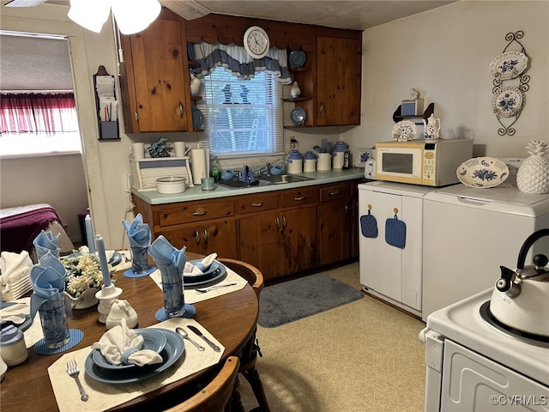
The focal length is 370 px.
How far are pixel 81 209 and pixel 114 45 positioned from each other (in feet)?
10.2

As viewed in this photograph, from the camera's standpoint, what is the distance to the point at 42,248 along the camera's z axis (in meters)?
1.52

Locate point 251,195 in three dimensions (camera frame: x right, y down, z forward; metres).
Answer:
(-0.19, -0.09, 3.15)

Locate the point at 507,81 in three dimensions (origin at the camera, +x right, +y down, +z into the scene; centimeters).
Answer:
(174, -92, 275)

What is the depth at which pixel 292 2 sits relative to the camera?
9.77 ft

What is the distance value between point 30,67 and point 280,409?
4.65 metres

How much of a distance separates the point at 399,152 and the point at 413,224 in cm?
60

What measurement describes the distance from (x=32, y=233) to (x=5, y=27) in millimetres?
2102

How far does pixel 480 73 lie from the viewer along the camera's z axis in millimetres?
2914

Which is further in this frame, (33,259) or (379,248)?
(33,259)

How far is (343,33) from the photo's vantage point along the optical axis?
12.5ft

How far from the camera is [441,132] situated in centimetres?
328

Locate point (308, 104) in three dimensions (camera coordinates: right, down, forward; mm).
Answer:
(351, -1054, 3824)

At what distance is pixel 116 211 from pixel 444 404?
9.62 ft

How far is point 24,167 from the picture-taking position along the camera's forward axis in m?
5.03

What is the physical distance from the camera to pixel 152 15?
1.52m

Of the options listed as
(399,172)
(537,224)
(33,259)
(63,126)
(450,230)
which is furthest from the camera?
(63,126)

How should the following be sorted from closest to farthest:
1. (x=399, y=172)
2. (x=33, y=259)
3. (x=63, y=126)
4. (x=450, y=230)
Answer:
(x=450, y=230) → (x=399, y=172) → (x=33, y=259) → (x=63, y=126)

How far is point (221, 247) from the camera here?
3094mm

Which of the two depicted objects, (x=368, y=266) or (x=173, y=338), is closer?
(x=173, y=338)

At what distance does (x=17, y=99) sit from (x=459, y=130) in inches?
223

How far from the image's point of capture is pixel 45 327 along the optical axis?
1.15m
